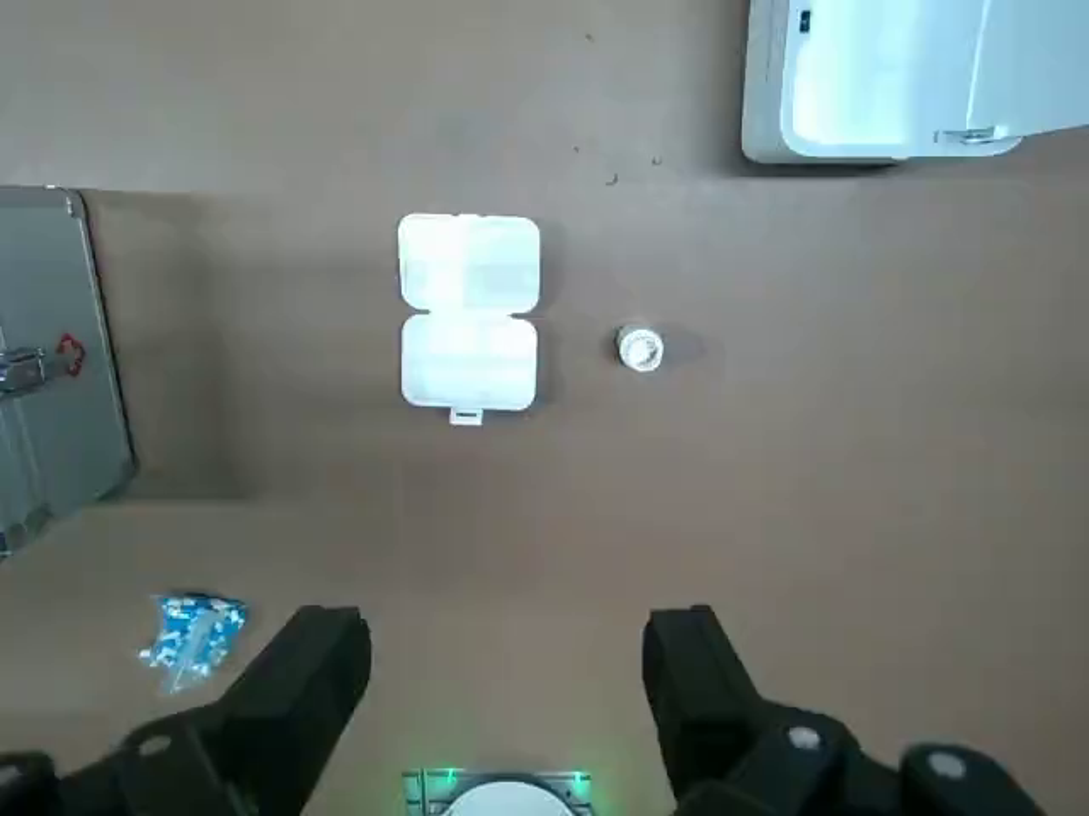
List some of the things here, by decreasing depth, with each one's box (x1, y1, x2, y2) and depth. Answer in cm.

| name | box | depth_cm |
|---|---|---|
| blue and white packet | [138, 593, 248, 694] | 60.6 |
| white plastic box | [398, 214, 539, 425] | 54.0 |
| white bottle cap | [616, 325, 664, 372] | 51.1 |
| gray metal box | [0, 187, 134, 558] | 50.0 |
| white plastic box | [742, 0, 1089, 163] | 47.8 |

